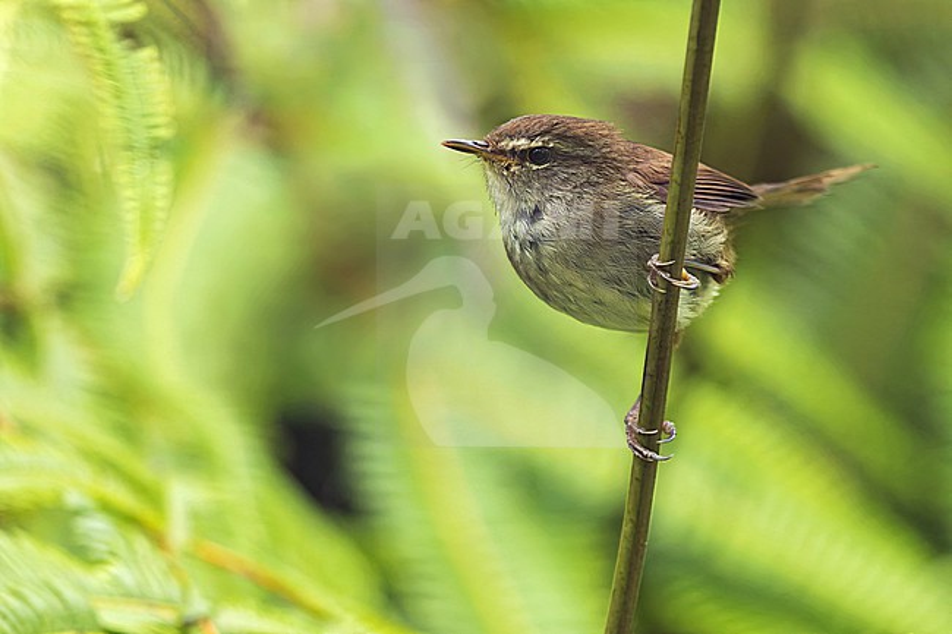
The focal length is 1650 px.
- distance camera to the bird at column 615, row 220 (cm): 40.8
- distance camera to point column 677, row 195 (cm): 30.9
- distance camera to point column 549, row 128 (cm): 41.0
